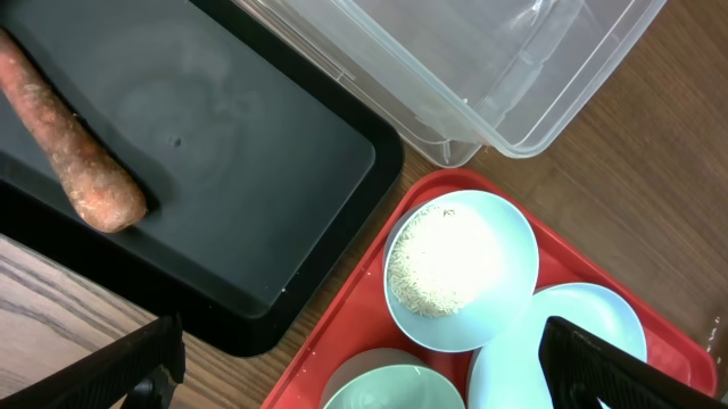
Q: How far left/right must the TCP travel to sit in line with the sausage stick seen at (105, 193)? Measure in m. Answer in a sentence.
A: Lining my fingers up with the sausage stick seen at (105, 193) takes a sideways move of 0.155m to the left.
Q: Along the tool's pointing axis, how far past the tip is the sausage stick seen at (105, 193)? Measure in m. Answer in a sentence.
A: The approach depth from the fingertips to the sausage stick seen at (105, 193) is about 0.128m.
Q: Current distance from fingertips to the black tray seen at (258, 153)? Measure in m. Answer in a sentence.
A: The distance separating the black tray seen at (258, 153) from the fingertips is 0.198m.
